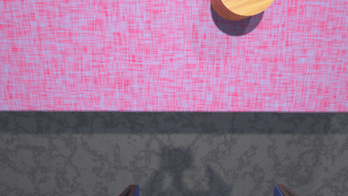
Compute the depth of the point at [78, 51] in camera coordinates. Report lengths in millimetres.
Around 213 millimetres.
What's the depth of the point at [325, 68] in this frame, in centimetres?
Looks like 21.0 centimetres.
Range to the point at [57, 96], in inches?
Maybe 8.8 inches.
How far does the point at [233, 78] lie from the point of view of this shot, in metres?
0.215 metres, roughly.
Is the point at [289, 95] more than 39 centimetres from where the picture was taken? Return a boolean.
false
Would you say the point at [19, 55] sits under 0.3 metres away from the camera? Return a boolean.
true
